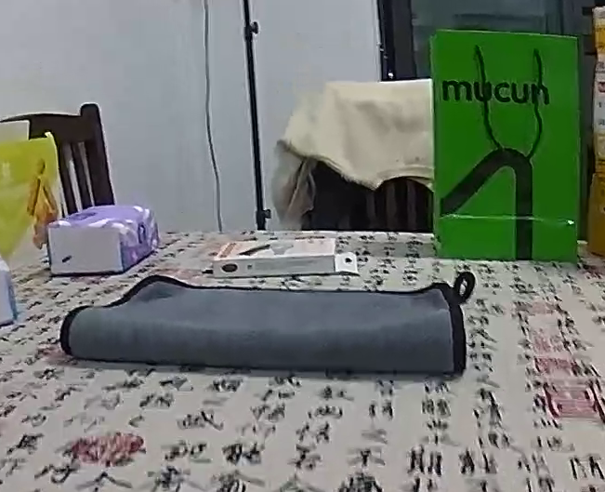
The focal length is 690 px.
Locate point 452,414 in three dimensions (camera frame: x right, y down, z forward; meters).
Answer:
(0.089, 0.096, 0.390)

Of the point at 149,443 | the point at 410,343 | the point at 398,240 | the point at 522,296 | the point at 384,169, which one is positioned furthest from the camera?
the point at 384,169

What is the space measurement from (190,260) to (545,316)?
0.442 metres

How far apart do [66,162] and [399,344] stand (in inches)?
46.31

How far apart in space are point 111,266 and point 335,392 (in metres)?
0.431

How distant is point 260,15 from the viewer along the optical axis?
6.738 ft

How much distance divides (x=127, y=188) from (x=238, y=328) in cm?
133.4

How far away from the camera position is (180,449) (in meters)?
0.354

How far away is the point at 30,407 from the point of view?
0.412 m

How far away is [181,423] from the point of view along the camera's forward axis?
0.386 m

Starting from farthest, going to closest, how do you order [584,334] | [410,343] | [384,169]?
[384,169]
[584,334]
[410,343]

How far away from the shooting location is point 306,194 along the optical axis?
167.9cm

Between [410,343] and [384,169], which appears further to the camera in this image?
[384,169]

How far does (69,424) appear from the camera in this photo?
38.9 centimetres

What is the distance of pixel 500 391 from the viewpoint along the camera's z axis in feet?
1.379

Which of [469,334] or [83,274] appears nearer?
[469,334]

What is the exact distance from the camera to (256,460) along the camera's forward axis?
0.340 m

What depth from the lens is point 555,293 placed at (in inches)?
25.55

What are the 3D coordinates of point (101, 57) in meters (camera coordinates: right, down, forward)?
(-0.482, -0.484, 1.632)

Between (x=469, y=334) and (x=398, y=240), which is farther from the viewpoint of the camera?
(x=398, y=240)

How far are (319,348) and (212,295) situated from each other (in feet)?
0.588

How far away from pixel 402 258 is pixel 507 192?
14.8 centimetres

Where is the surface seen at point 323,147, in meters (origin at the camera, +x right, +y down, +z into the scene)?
(0.052, -0.233, 1.625)
